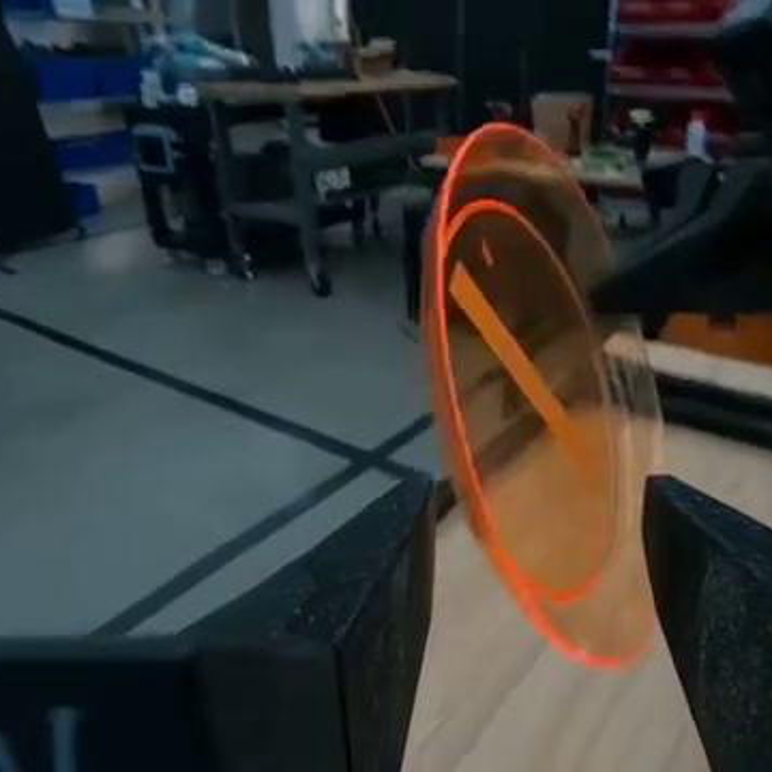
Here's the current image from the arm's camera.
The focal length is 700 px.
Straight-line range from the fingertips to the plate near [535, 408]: 0.103 m.
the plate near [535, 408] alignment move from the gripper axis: Right 0.004 m and down 0.021 m.
